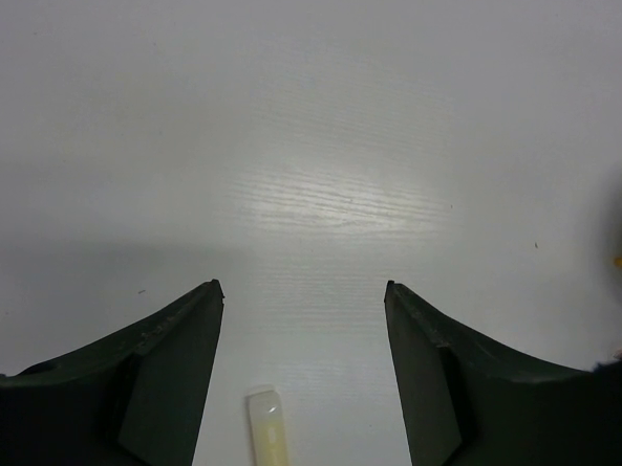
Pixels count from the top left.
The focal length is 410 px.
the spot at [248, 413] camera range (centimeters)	30.2
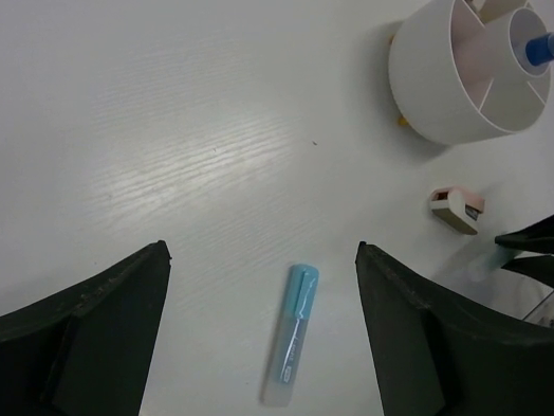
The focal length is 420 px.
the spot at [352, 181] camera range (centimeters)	40.1
